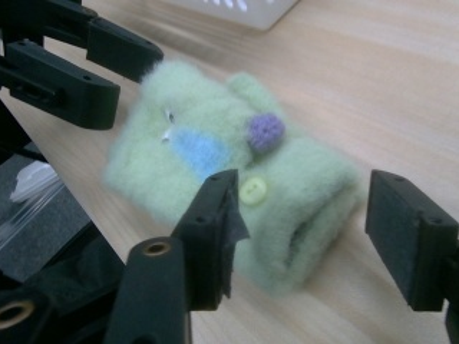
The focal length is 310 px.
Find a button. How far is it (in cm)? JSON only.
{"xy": [253, 191], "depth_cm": 13.1}
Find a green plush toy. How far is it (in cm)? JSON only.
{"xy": [208, 126], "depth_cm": 13.5}
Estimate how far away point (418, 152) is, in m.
0.145
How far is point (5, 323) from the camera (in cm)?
4.9
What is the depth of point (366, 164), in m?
0.150
